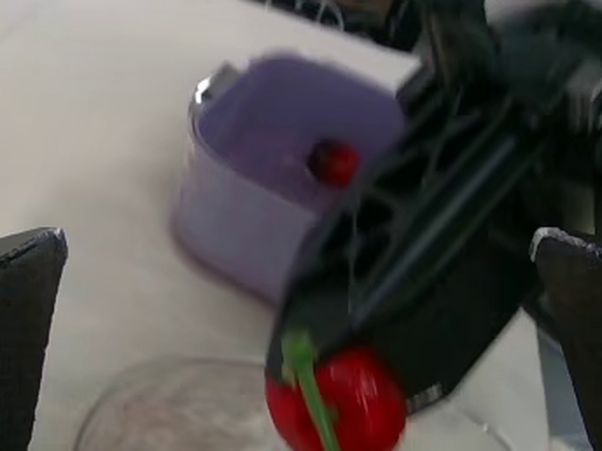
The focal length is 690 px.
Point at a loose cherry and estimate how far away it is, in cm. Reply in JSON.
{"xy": [333, 161], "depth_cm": 41.9}
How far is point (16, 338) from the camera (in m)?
0.080
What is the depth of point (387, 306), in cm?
11.2
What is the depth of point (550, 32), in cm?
13.4
